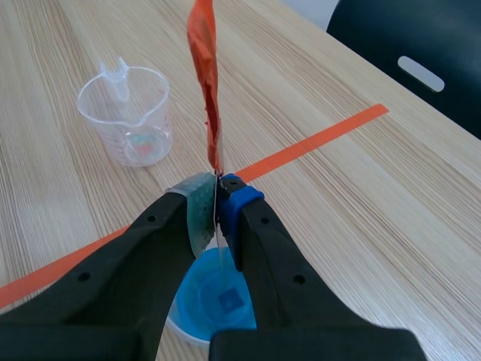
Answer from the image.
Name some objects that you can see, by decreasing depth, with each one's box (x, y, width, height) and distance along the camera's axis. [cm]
- black chair: [328, 0, 153, 138]; 52.9 cm
- clear plastic measuring cup: [77, 57, 95, 109]; 36.0 cm
- orange tape strip: [0, 105, 388, 203]; 27.4 cm
- blue bowl: [167, 247, 89, 99]; 26.2 cm

